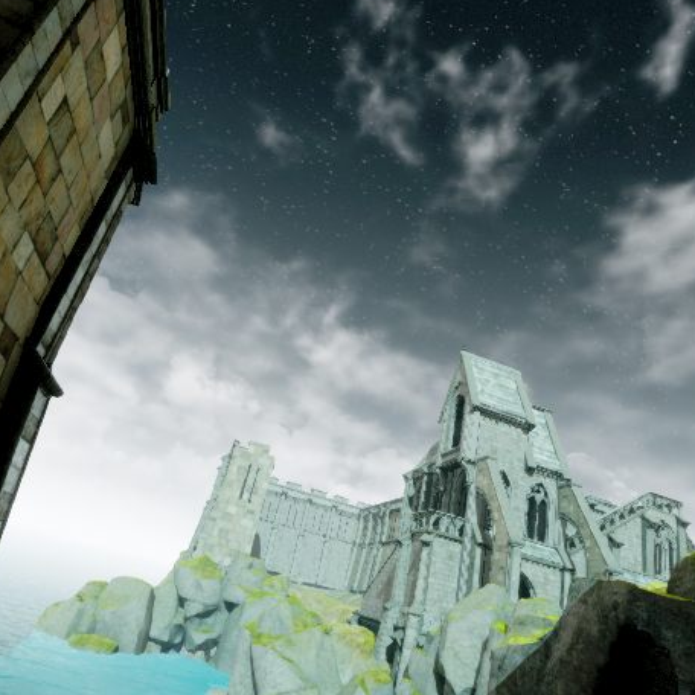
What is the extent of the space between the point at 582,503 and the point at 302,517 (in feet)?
132

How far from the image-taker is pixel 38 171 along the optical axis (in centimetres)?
649

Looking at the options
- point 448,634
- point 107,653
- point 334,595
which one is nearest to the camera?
point 448,634

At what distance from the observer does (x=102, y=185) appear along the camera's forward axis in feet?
28.7

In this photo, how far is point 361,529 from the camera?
65.8 metres

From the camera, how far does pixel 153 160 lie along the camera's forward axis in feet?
31.1

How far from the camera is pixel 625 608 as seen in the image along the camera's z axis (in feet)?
23.0

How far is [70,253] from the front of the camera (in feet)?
26.8

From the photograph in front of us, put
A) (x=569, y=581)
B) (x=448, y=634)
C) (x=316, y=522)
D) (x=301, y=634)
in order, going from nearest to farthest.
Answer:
1. (x=448, y=634)
2. (x=301, y=634)
3. (x=569, y=581)
4. (x=316, y=522)

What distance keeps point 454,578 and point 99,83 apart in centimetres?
3274

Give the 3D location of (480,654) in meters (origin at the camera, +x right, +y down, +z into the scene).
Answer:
(6.70, 15.63, 23.68)

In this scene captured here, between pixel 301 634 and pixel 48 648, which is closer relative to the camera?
pixel 301 634

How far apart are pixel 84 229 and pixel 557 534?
119 ft

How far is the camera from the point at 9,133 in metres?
5.64

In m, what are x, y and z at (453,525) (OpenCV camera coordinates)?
(7.77, 13.33, 35.51)

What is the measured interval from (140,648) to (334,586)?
28856mm

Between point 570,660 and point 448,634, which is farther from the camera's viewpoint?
point 448,634

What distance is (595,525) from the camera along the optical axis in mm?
32515

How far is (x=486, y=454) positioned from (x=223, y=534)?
28.8m

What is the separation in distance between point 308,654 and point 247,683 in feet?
13.8

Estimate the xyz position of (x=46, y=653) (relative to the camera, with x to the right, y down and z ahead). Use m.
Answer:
(-24.26, 24.65, 36.03)

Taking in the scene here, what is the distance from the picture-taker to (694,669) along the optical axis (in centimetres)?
641

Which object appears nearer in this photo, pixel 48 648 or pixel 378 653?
pixel 378 653
